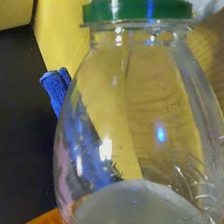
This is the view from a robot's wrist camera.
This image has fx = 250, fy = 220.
far object point (106, 144) vs point (51, 87) ... point (51, 87)
far object point (181, 203) vs point (20, 36) ... point (20, 36)
far object point (178, 9) vs point (49, 125) ... point (49, 125)
Distance (point (106, 144), point (51, 87)) (inches) ... 14.6
sensor-to-point (112, 82) distance (inches) ... 2.9
point (181, 203) to point (178, 9) straight line (inches) ... 2.8
